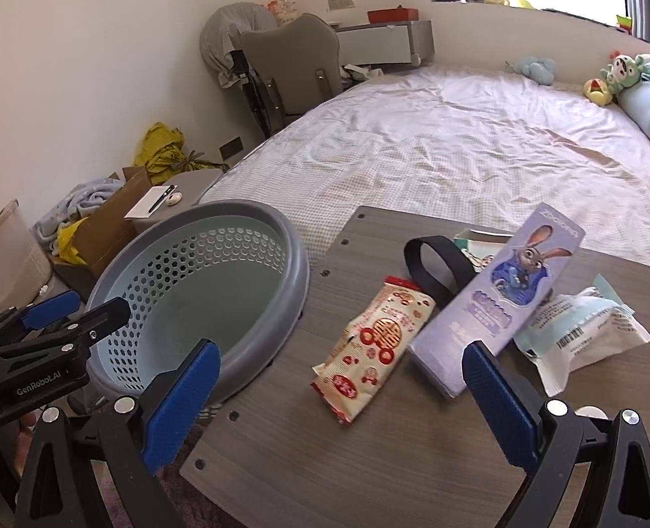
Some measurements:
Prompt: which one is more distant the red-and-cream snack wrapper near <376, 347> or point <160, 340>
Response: point <160, 340>

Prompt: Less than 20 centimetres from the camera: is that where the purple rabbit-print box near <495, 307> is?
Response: yes

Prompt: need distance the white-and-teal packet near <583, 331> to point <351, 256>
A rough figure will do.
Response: 21 centimetres

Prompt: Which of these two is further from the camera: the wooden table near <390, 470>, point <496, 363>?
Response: the wooden table near <390, 470>

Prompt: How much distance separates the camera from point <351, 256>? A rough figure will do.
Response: 28 centimetres

